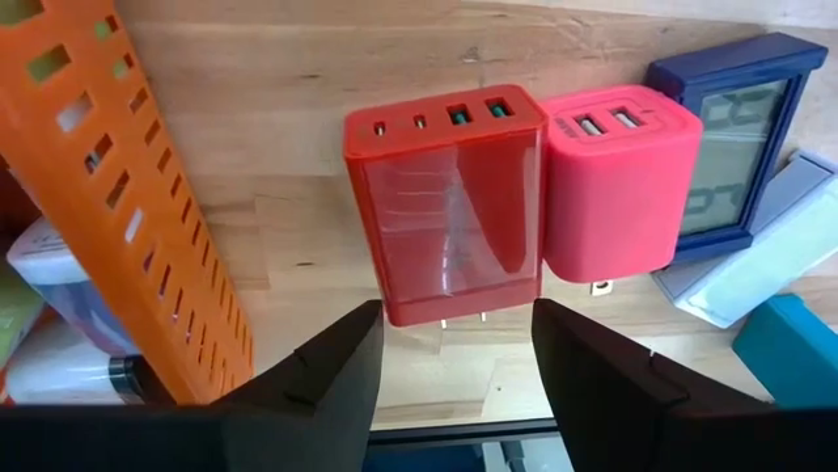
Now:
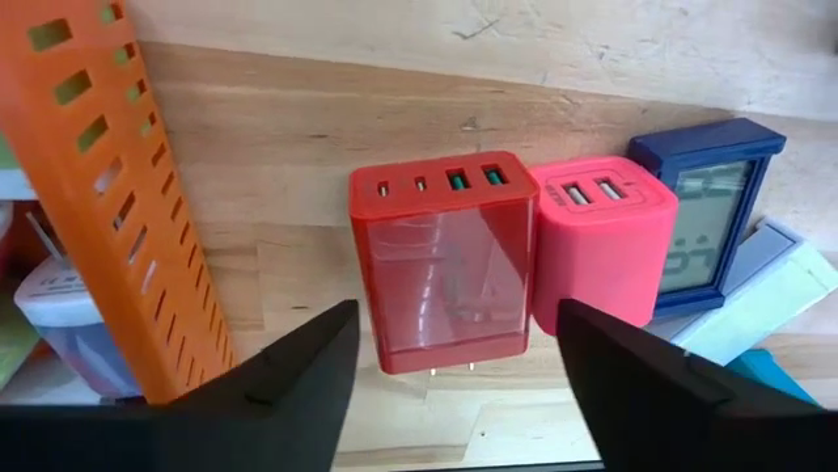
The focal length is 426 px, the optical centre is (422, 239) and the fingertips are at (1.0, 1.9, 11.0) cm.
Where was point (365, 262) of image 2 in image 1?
[365, 208]
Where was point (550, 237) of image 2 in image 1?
[560, 171]
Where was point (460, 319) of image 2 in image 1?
[468, 266]
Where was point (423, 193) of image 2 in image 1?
[423, 131]
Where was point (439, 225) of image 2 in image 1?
[441, 164]
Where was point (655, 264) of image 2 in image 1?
[676, 196]
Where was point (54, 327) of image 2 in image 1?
[49, 284]
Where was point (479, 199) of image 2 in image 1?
[483, 133]
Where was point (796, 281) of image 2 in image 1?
[832, 216]
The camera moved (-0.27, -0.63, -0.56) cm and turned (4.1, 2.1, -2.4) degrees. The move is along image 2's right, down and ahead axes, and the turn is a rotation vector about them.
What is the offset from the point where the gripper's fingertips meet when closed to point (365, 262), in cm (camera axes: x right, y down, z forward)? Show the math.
In image 1: (365, 208)
Lens distortion: small
Corrected for the turn = (365, 208) rotated by (-4.1, -2.1, 2.4) degrees = (350, 236)
Shift in y = 236 − 262 = -26 px
Pixels from centre = 236 − 239 = -3 px
Depth = (focal length × move down − pixels from centre × move ahead) / shift = (426 × (-0.63) − (-3) × (-0.56)) / (-26) = (-268.38 − 1.68) / (-26) = -270.06 / (-26) = 10.4 cm
Right of the camera = (x − centre x) × depth / focal length = (365 − 422) × 10.4 / 426 = -1.4 cm
Down from the camera = (y − centre y) × depth / focal length = (262 − 239) × 10.4 / 426 = 0.6 cm
From the fingertips = (right, down, depth) − fingertips = (-1.4, 0.6, 10.4) − (1.0, 1.9, 11.0) = (-2.4, -1.3, -0.6) cm
Between the fingers? maybe
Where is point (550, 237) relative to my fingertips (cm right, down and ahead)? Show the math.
In image 1: (560, 171)
Lens distortion: small
Corrected for the turn = (560, 171) rotated by (-4.1, -2.1, 2.4) degrees = (544, 208)
Shift in y = 208 − 237 = -29 px
Pixels from centre = 208 − 239 = -31 px
Depth = (focal length × move down − pixels from centre × move ahead) / shift = (426 × (-0.63) − (-31) × (-0.56)) / (-29) = (-268.38 − 17.36) / (-29) = -285.74 / (-29) = 9.9 cm
Right of the camera = (x − centre x) × depth / focal length = (550 − 422) × 9.9 / 426 = 3.0 cm
Down from the camera = (y − centre y) × depth / focal length = (237 − 239) × 9.9 / 426 = 0.0 cm
From the fingertips = (right, down, depth) − fingertips = (3.0, 0.0, 9.9) − (1.0, 1.9, 11.0) = (2.0, -1.9, -1.1) cm
Between the fingers? no
